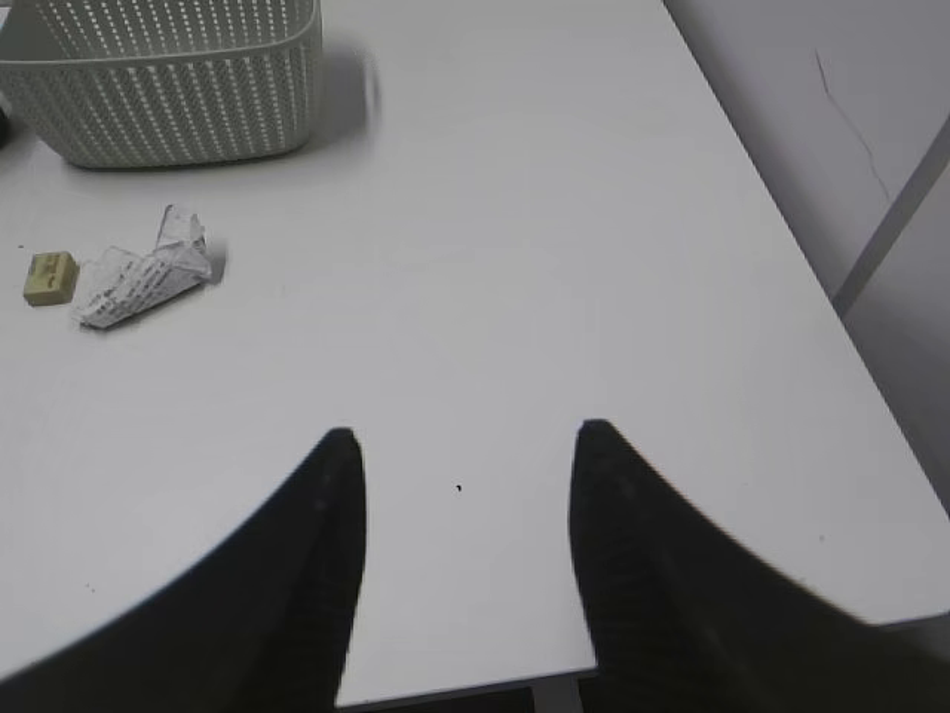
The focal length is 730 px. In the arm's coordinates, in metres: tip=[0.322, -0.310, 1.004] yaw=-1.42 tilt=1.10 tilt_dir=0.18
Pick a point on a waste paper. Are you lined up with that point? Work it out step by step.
Waste paper: pixel (146, 274)
Going straight down, the gripper lands: below the picture
Error right in the picture ≈ -0.187 m
Error up in the picture ≈ 0.229 m
Picture right, in the arm's axes = (cos(yaw), sin(yaw)) = (cos(-1.42), sin(-1.42)) = (0.150, -0.989)
Picture up, in the arm's axes = (-sin(yaw), cos(yaw)) = (0.989, 0.150)
Move = error right * picture right + error up * picture up = -0.187 * (0.150, -0.989) + 0.229 * (0.989, 0.150) = (0.198, 0.219) m
Goal = tip + move = (0.322, -0.310) + (0.198, 0.219) = (0.520, -0.091) m
Distance to move = sqrt(0.198^2 + 0.219^2) = 0.295 m
Lined up (within 0.02 m)? 0.295 >= 0.02, so no
